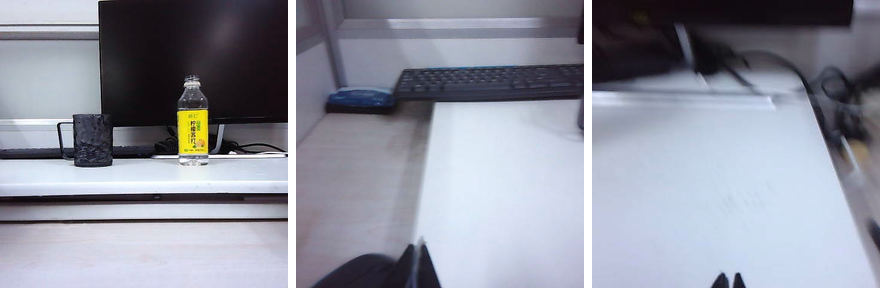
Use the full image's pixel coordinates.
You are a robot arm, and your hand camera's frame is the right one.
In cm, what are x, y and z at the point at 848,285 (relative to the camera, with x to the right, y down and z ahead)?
(6.9, 8.7, 21.0)

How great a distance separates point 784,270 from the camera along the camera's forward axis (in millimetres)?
221

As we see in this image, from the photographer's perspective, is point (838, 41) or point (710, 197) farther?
point (838, 41)

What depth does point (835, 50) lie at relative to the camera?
54.8cm

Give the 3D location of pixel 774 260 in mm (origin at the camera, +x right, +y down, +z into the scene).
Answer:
(25, 77, 228)

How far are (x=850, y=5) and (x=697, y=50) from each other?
23.0 centimetres

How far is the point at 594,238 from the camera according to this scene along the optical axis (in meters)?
0.253

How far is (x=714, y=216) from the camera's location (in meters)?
0.266

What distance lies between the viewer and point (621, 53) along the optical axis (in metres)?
0.514

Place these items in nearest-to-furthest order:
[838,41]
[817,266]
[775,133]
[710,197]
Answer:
[817,266] → [710,197] → [775,133] → [838,41]

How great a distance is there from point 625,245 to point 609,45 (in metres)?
0.378

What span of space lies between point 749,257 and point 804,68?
0.402 metres

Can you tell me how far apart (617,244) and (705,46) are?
36.1 centimetres

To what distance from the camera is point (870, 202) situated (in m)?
0.345

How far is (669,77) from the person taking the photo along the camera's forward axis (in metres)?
0.520

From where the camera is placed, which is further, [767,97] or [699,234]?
[767,97]

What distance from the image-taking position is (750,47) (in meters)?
0.555
